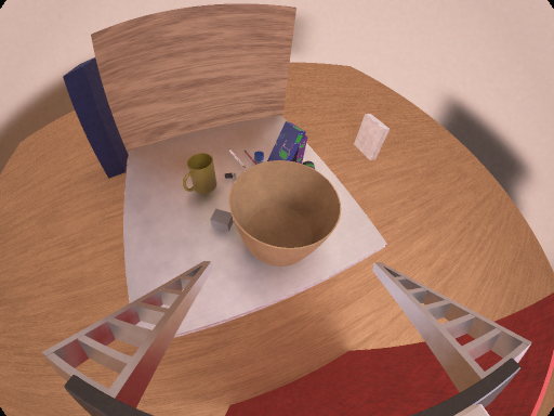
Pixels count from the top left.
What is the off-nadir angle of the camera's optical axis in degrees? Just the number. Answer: 38
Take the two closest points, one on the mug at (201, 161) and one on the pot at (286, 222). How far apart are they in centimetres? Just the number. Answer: 13.5
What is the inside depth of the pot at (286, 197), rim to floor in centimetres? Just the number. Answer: 14.7
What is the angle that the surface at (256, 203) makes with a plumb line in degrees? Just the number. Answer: 13
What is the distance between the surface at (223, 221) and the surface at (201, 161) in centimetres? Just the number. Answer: 21.5
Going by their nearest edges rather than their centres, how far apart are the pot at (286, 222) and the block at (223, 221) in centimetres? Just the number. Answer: 3.0
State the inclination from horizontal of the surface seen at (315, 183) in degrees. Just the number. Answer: 82
